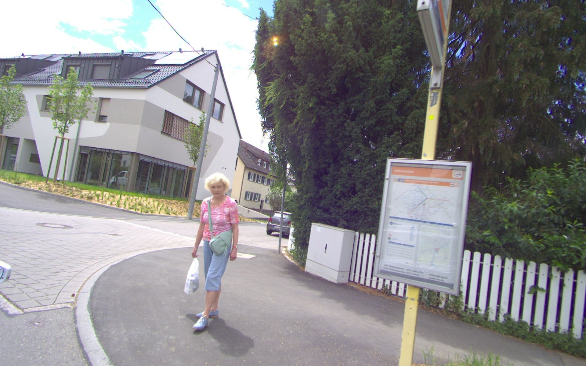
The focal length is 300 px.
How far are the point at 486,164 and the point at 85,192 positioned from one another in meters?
17.5

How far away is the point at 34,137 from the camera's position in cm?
2381

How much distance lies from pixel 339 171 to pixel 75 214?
9.94 meters

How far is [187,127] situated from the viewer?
24.8 meters

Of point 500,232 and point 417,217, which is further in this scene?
point 500,232

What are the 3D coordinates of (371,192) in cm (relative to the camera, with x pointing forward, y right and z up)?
(613, 157, -3)

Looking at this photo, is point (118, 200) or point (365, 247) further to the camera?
point (118, 200)

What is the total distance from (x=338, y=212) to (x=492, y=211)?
2944 mm

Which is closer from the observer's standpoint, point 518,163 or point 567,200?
point 567,200

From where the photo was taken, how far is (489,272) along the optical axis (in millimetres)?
4818

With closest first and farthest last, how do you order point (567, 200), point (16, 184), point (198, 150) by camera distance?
point (567, 200) → point (16, 184) → point (198, 150)

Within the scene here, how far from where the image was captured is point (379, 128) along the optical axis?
238 inches

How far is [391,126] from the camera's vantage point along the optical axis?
596 cm

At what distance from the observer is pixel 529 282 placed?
14.9 ft

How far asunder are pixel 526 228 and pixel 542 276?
4.64 ft

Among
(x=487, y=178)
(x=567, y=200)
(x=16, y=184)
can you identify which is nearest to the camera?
(x=567, y=200)

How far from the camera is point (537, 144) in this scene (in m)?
7.77

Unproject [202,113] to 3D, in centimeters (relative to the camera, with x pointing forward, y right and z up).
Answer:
(2588, -792, 645)

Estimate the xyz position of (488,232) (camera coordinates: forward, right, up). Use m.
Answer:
(4.62, 2.98, -0.61)

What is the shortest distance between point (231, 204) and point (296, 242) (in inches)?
204

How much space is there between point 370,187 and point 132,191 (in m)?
19.1

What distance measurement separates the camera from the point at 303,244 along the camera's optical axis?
25.7ft

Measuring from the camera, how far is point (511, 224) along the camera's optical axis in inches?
180
